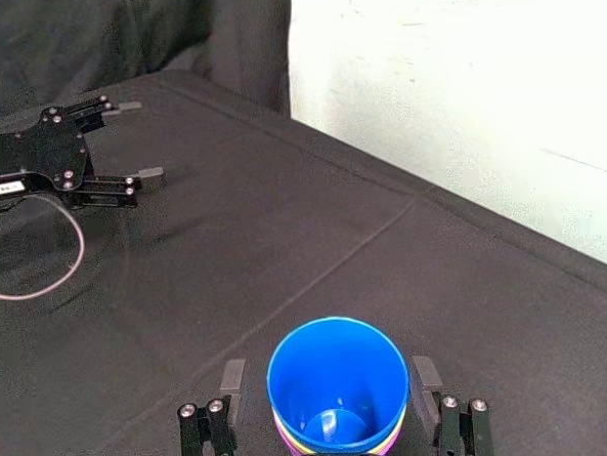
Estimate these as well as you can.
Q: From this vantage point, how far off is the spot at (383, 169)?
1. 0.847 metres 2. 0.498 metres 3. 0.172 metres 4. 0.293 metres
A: 2. 0.498 metres
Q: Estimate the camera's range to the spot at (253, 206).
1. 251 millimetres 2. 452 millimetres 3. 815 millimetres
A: 2. 452 millimetres
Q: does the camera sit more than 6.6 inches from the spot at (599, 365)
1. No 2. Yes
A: 2. Yes
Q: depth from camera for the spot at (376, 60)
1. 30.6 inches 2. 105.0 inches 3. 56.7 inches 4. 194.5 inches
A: 1. 30.6 inches
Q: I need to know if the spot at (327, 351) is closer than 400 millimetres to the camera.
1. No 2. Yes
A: 2. Yes
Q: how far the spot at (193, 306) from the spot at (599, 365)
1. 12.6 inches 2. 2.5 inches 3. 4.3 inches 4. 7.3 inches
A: 1. 12.6 inches
